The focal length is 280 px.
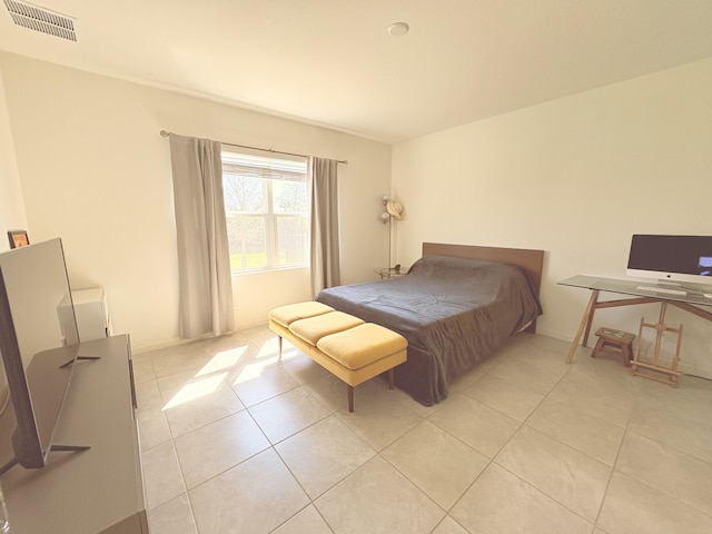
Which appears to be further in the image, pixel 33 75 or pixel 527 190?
pixel 527 190

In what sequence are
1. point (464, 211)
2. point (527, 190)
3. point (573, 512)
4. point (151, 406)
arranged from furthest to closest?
1. point (464, 211)
2. point (527, 190)
3. point (151, 406)
4. point (573, 512)

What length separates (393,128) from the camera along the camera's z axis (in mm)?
3729

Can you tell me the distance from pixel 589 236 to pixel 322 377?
2887mm

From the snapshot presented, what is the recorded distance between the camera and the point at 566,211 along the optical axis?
113 inches

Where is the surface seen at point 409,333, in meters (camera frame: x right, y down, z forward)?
(0.40, 0.49, 2.07)

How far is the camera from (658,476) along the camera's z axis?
1.41m

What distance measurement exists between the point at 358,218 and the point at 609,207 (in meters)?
2.83

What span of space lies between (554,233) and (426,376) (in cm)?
221

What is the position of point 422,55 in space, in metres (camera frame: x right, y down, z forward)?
(0.49, -1.56, 2.07)

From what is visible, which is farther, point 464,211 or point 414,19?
point 464,211

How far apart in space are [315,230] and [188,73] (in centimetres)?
196

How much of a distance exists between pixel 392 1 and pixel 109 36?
6.15 feet

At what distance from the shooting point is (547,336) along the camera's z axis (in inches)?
123

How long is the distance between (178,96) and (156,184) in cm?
87

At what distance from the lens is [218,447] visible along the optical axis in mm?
1622

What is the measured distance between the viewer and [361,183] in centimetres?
418

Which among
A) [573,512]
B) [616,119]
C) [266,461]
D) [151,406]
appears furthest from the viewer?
[616,119]

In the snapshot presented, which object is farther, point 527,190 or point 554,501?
point 527,190

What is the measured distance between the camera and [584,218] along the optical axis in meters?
2.77

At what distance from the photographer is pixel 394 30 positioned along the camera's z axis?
1798 millimetres

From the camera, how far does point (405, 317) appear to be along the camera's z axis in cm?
217

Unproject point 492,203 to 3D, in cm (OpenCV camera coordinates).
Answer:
(165, -78, 341)
